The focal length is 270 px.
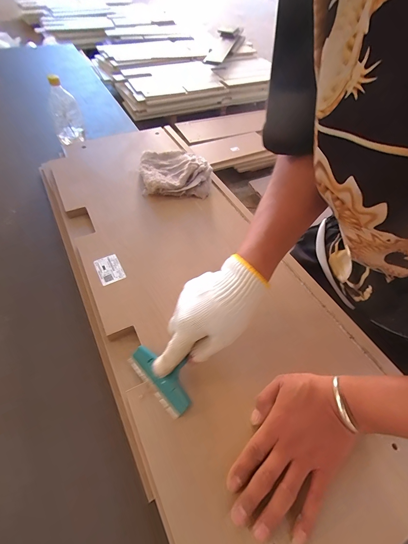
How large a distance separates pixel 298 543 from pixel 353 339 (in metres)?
0.258

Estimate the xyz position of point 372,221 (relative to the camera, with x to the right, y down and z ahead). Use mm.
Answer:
(169, -51, 266)

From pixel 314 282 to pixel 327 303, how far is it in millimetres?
42

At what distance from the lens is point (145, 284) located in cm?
45.4

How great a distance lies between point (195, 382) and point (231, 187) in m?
1.592

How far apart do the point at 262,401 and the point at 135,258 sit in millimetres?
312

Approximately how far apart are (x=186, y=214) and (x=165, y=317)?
0.789 ft

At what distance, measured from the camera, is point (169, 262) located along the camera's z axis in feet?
1.596

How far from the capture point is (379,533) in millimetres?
272

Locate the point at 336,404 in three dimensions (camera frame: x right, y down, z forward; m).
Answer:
(0.151, 0.151, 0.303)

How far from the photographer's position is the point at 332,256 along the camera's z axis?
521mm

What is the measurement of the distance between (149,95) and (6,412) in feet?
7.137

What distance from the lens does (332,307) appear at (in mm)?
434

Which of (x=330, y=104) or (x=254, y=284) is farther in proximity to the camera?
(x=254, y=284)

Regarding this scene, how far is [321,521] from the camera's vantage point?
0.893 feet

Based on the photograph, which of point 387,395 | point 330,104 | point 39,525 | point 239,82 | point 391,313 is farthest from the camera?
point 239,82

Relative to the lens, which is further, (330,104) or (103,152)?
(103,152)

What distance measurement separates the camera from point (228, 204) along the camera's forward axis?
1.940ft

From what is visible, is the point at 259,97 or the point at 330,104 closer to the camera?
the point at 330,104

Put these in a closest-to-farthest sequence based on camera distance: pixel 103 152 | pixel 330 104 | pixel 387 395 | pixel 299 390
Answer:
pixel 330 104
pixel 387 395
pixel 299 390
pixel 103 152

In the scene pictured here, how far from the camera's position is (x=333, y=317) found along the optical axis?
1.392 feet

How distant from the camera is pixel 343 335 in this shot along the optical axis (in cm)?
40.9

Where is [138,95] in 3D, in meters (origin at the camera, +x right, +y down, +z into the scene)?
(-0.488, -1.324, 1.985)
